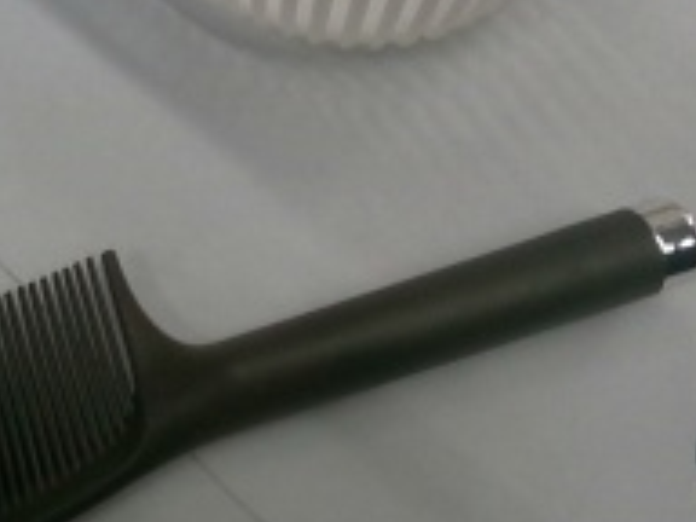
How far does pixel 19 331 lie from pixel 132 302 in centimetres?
2.4

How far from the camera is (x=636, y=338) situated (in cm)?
18.0

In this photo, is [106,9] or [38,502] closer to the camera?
[38,502]

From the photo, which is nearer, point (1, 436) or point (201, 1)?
point (1, 436)

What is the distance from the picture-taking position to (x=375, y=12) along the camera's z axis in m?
0.165

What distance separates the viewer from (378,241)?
178 millimetres

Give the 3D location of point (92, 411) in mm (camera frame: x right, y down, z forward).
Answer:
(-51, 30, 153)

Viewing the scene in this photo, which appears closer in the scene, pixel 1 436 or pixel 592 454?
pixel 1 436

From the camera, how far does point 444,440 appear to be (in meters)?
0.169

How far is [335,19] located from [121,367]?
8.5 centimetres

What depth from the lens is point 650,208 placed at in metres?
0.177

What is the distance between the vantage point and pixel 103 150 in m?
0.175

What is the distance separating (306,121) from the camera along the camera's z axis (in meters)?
0.183

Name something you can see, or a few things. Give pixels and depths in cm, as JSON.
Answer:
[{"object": "dark comb", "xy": [197, 371], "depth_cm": 15.4}]

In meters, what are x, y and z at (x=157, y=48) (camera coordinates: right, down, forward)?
(-0.045, -0.050, 0.182)

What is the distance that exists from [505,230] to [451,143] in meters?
0.023

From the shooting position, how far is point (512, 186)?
18.5 cm

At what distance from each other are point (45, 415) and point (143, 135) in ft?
0.217
